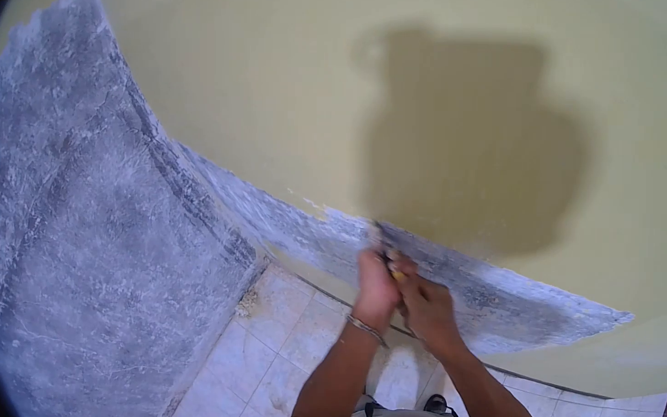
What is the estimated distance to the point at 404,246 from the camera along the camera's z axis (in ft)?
1.52

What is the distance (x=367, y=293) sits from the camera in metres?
0.39

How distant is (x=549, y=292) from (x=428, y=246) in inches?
8.46

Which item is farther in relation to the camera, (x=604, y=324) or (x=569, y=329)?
(x=569, y=329)

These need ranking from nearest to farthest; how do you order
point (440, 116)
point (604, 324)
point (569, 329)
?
1. point (440, 116)
2. point (604, 324)
3. point (569, 329)

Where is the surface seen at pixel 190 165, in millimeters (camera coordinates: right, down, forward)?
(-584, -161, 1020)

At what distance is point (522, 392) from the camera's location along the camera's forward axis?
3.600ft

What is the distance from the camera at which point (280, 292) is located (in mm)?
1666

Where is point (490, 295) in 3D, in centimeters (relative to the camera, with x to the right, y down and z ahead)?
(28.3, 16.6, 44.3)

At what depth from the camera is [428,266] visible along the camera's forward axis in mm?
474

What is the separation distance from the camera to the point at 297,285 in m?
1.67

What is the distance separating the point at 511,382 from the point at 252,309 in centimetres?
159.1

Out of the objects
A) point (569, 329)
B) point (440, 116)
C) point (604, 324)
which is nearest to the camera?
point (440, 116)

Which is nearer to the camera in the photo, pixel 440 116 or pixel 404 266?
pixel 440 116

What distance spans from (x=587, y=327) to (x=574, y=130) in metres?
0.46

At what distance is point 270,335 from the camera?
156.9 cm

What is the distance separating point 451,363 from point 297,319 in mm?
1393

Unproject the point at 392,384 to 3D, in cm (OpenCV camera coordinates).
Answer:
(26.7, 95.0, 126.9)

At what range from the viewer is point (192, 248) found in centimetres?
120.3

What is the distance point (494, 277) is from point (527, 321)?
20.8cm

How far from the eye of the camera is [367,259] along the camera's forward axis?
41.0 cm

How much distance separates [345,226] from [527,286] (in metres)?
0.35
